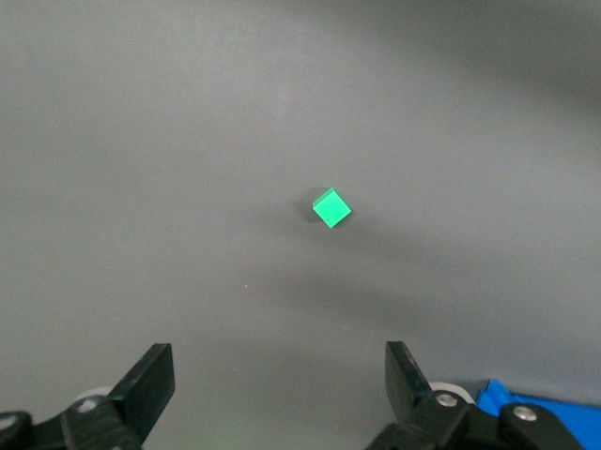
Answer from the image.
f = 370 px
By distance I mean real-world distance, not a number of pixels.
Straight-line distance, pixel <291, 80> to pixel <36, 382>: 61 centimetres.
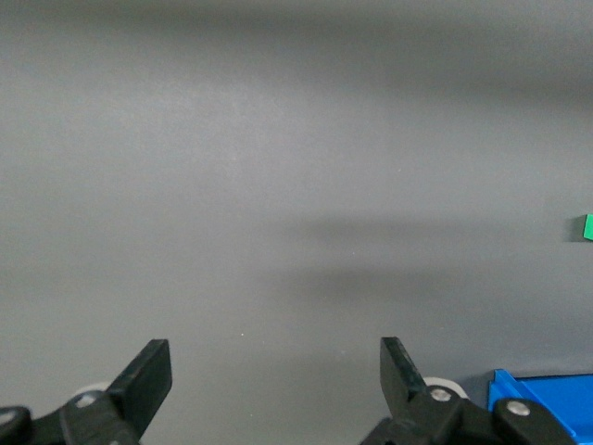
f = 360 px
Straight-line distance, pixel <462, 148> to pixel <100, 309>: 58 centimetres.
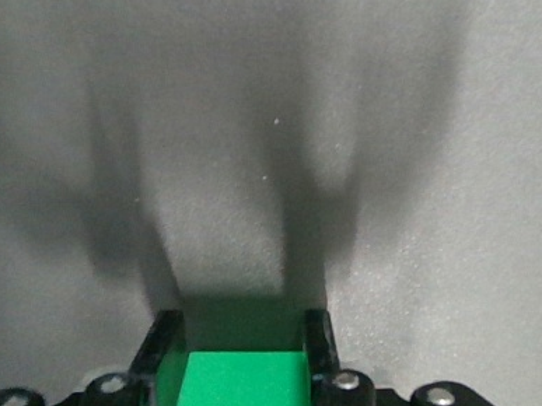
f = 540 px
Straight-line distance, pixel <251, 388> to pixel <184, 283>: 3 centimetres.
